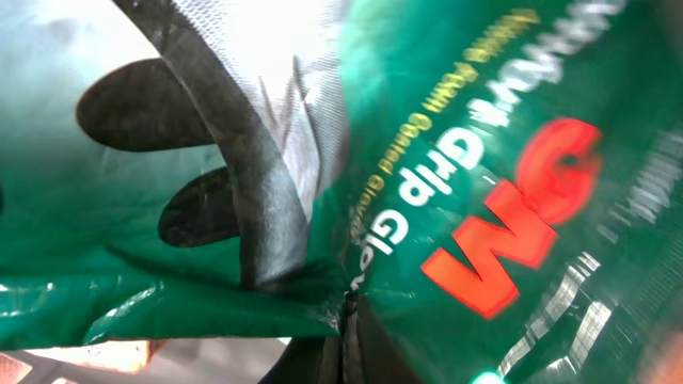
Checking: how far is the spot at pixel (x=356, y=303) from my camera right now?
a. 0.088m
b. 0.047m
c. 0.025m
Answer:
a
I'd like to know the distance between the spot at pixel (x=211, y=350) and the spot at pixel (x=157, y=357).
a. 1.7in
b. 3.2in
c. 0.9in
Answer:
c
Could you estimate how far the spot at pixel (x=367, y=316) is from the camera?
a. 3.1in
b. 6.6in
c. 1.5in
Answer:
a
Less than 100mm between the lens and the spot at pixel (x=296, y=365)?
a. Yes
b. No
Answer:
a
